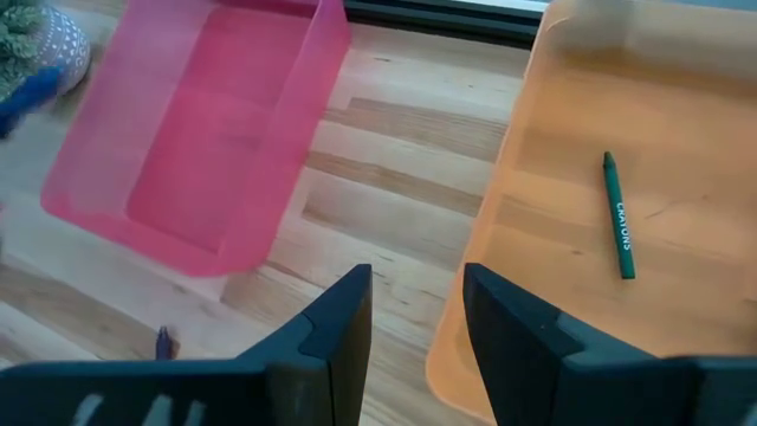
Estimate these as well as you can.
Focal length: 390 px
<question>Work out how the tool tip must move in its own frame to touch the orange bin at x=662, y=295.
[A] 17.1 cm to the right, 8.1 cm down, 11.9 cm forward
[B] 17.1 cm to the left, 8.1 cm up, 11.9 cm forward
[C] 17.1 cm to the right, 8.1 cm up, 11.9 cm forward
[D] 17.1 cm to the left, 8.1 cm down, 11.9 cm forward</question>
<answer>A</answer>
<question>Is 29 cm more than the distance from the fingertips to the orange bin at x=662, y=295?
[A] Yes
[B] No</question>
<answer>A</answer>
